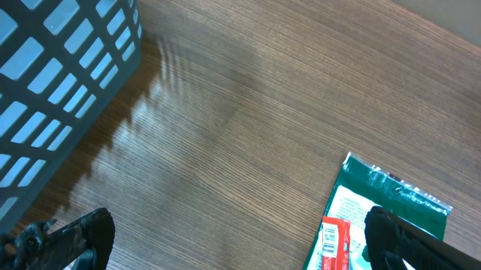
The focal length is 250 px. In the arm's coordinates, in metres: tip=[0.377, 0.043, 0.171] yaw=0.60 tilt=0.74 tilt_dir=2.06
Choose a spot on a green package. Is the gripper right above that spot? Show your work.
Green package: pixel (368, 187)
Where the gripper would land: (222, 211)
Gap right in the picture ≈ 0.175 m
Gap up in the picture ≈ 0.028 m
Picture right, in the arm's axes = (cos(yaw), sin(yaw)) = (cos(0.60), sin(0.60)) = (0.825, 0.565)
Picture up, in the arm's axes = (-sin(yaw), cos(yaw)) = (-0.565, 0.825)
Move = gap right · picture right + gap up · picture up = 0.175 · (0.825, 0.565) + 0.028 · (-0.565, 0.825) = (0.129, 0.122) m
Target = tip + move = (0.377, 0.043) + (0.129, 0.122) = (0.506, 0.165) m
Length of the move = √(0.129² + 0.122²) = 0.178 m
Lined up (within 0.02 m)? 0.178 ≥ 0.02, so no
